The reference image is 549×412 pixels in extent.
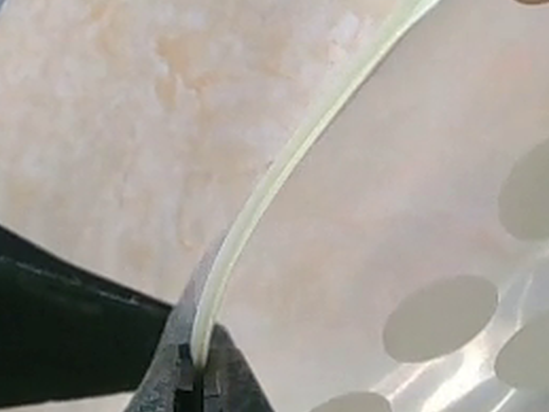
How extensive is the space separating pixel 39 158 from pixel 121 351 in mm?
354

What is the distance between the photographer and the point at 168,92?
45.3cm

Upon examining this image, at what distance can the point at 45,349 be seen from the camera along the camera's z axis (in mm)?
183

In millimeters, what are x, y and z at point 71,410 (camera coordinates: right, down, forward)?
(-107, 108, 428)

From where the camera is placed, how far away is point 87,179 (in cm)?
47.5

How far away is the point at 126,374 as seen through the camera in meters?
0.19

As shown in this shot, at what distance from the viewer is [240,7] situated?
0.44 metres

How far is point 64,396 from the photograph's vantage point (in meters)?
0.19

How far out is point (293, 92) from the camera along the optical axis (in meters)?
0.40

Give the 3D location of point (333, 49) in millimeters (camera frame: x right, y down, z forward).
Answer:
(27, -71, 390)

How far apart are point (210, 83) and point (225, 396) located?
333 mm

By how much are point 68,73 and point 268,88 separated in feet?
0.55

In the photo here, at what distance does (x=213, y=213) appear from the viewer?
0.41m

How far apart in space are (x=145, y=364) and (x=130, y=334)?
0.01 metres

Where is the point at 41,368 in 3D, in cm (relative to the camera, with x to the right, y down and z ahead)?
(-5.4, 3.7, 18.7)

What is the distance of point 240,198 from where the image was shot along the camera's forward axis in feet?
1.30
